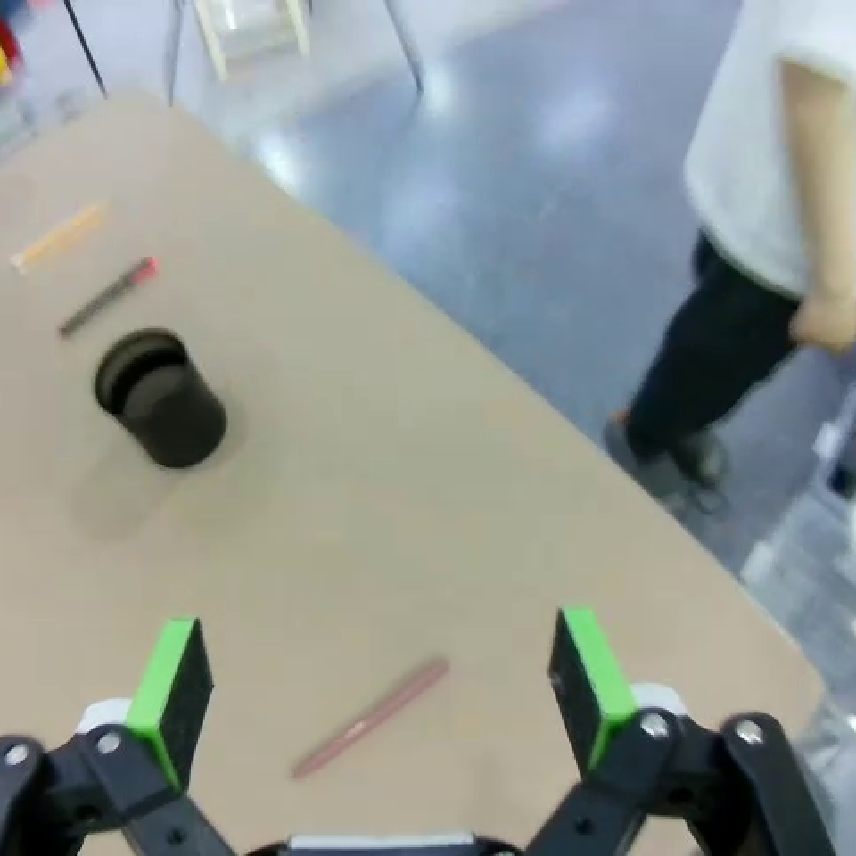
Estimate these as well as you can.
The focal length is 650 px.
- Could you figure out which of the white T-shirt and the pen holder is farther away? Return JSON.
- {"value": "white T-shirt"}
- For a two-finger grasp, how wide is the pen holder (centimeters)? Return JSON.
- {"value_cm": 7.1}
